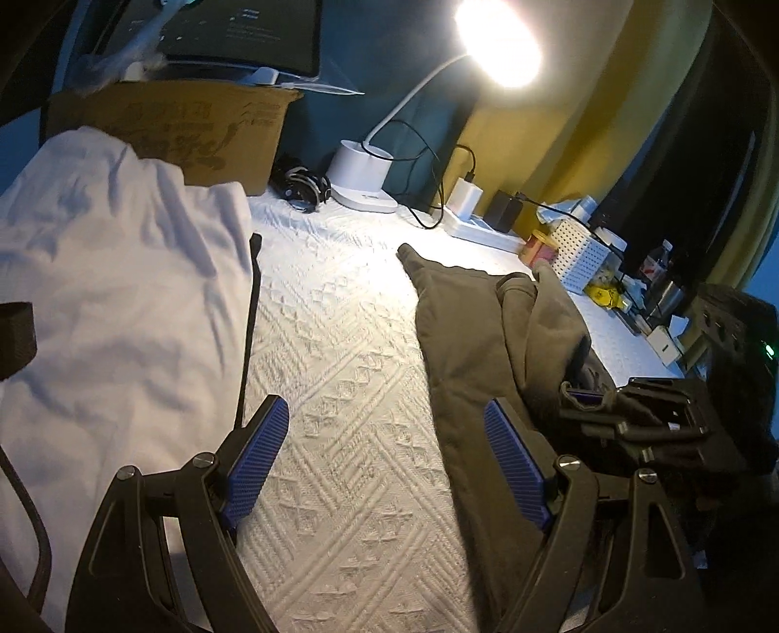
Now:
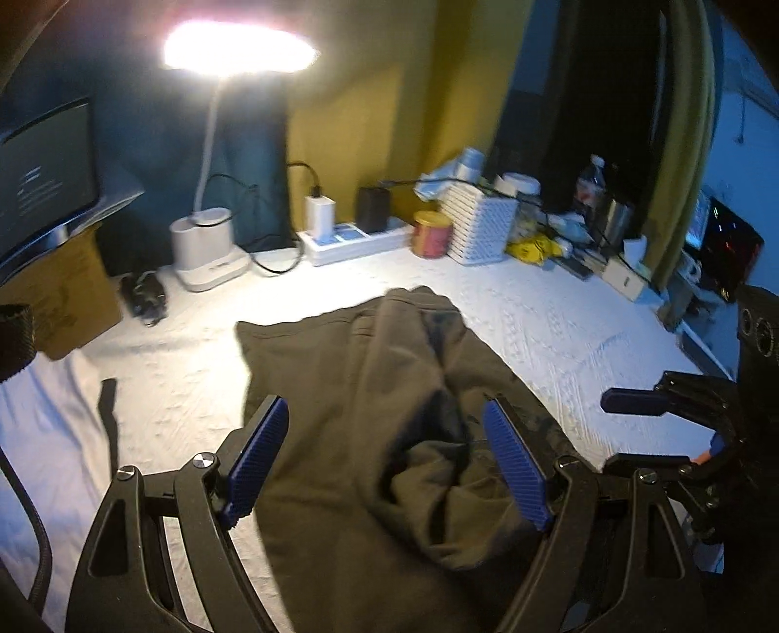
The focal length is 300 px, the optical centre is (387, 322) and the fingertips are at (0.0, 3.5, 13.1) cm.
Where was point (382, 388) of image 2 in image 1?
[550, 325]
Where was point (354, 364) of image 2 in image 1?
[518, 307]
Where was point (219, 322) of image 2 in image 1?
[378, 238]
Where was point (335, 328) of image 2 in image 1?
[487, 282]
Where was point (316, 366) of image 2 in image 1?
[476, 302]
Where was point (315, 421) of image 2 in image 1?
[482, 343]
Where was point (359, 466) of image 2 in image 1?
[536, 375]
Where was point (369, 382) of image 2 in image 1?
[541, 318]
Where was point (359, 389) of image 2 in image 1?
[530, 321]
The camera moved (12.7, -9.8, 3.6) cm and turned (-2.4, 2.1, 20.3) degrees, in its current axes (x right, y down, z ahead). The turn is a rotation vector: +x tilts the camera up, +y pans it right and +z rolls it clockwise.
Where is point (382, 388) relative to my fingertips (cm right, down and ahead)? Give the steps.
In image 1: (550, 325)
Lens distortion: too large to triangulate
Estimated depth ≈ 19.7 cm
Right of the camera ≈ -0.3 cm
Down from the camera ≈ 4.5 cm
Offset = (right, down, depth) − fingertips = (-0.3, 4.5, 19.7) − (0.0, 3.5, 13.1) = (-0.3, 1.0, 6.6) cm
Between the fingers? no
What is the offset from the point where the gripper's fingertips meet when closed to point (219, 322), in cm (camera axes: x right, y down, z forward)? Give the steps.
In image 1: (378, 238)
Lens distortion: too large to triangulate
Estimated depth ≈ 29.3 cm
Right of the camera ≈ -18.4 cm
Down from the camera ≈ 0.0 cm
Offset = (right, down, depth) − fingertips = (-18.4, 0.0, 29.3) − (0.0, 3.5, 13.1) = (-18.4, -3.5, 16.2) cm
Between the fingers? no
